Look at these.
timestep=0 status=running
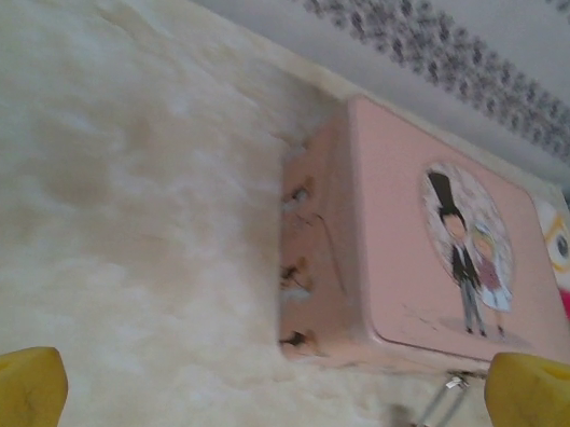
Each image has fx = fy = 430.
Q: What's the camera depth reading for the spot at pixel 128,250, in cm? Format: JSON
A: {"value_cm": 25.1}
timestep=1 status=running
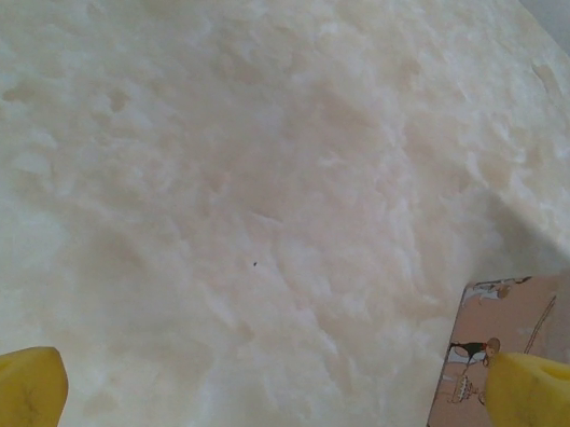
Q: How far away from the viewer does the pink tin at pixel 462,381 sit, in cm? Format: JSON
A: {"value_cm": 26.6}
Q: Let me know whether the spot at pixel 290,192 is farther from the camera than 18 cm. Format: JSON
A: {"value": true}
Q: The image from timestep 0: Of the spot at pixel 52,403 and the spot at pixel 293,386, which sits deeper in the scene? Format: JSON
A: {"value": "spot at pixel 293,386"}
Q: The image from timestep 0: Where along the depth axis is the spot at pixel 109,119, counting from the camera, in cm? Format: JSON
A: {"value_cm": 27.7}
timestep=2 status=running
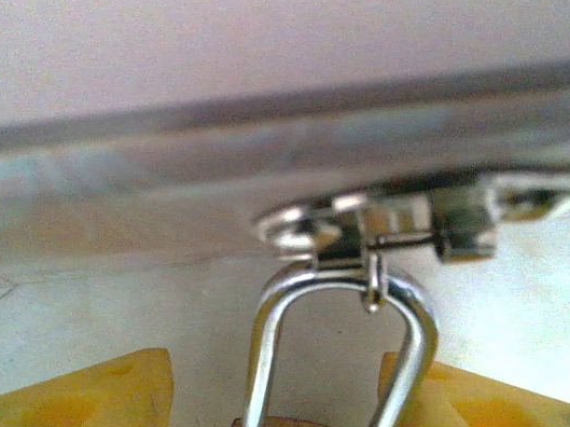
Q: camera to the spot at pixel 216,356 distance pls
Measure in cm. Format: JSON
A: {"value_cm": 10.1}
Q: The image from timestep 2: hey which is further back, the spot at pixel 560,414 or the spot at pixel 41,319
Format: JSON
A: {"value": "spot at pixel 41,319"}
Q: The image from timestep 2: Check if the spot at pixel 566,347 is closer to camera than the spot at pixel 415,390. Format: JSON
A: {"value": false}
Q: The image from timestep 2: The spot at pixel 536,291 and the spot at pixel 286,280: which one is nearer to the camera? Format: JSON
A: {"value": "spot at pixel 286,280"}
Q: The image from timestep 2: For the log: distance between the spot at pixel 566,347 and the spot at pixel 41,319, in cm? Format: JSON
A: {"value_cm": 12.8}
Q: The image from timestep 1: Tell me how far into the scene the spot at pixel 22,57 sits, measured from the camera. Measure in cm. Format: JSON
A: {"value_cm": 21.7}
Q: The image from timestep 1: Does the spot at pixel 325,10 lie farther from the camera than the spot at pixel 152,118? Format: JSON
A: {"value": true}
